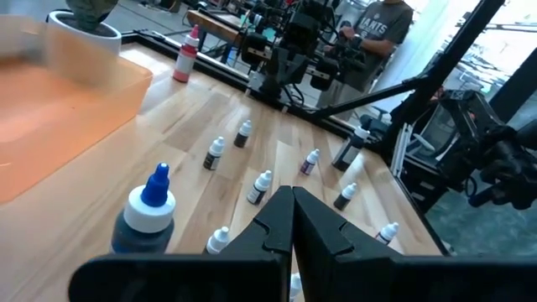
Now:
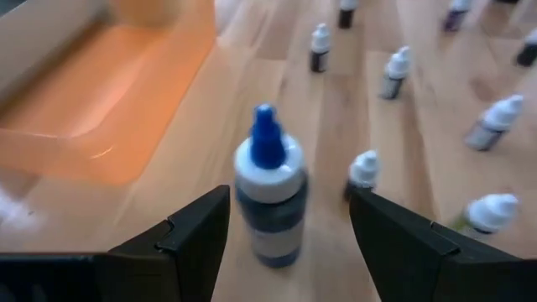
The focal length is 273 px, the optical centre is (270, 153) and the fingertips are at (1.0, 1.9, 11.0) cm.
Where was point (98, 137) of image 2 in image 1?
[8, 150]
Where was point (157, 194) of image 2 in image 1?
[26, 219]
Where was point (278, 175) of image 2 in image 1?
[156, 211]
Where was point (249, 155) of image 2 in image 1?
[141, 193]
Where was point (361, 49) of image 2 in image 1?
[244, 165]
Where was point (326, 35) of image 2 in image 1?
[222, 145]
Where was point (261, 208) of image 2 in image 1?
[131, 234]
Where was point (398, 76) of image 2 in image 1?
[261, 189]
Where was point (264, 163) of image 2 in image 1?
[150, 201]
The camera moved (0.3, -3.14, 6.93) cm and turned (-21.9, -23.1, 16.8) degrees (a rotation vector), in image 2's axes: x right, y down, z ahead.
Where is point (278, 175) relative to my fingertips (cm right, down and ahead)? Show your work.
Same point in image 1: (156, 211)
Lens distortion: small
With the camera's turn undone = (156, 211) rotated by (21.9, 23.1, -16.8) degrees = (277, 117)
Disparity in y = 117 - 175 = -58 px
Pixels from centre = 117 - 153 = -36 px
Depth = (focal length * move down - pixels from centre * move ahead) / disparity = (273 * (-3.14) - (-36) * 6.93) / (-58) = (-857.22 - (-249.48)) / (-58) = -607.74 / (-58) = 10.5 cm
Right of the camera = (x - centre x) * depth / focal length = (278 - 270) * 10.5 / 273 = 0.3 cm
Down from the camera = (y - centre y) * depth / focal length = (175 - 153) * 10.5 / 273 = 0.8 cm
Offset = (right, down, depth) - fingertips = (0.3, 0.8, 10.5) - (1.0, 1.9, 11.0) = (-0.7, -1.1, -0.5) cm
Between the fingers? maybe
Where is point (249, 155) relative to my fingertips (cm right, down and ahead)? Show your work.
Same point in image 1: (141, 193)
Lens distortion: small
With the camera's turn undone = (141, 193) rotated by (21.9, 23.1, -16.8) degrees = (260, 106)
Disparity in y = 106 - 155 = -49 px
Pixels from centre = 106 - 153 = -47 px
Depth = (focal length * move down - pixels from centre * move ahead) / disparity = (273 * (-3.14) - (-47) * 6.93) / (-49) = (-857.22 - (-325.71)) / (-49) = -531.51 / (-49) = 10.8 cm
Right of the camera = (x - centre x) * depth / focal length = (249 - 270) * 10.8 / 273 = -0.8 cm
Down from the camera = (y - centre y) * depth / focal length = (155 - 153) * 10.8 / 273 = 0.1 cm
Offset = (right, down, depth) - fingertips = (-0.8, 0.1, 10.8) - (1.0, 1.9, 11.0) = (-1.8, -1.8, -0.2) cm
Between the fingers? maybe
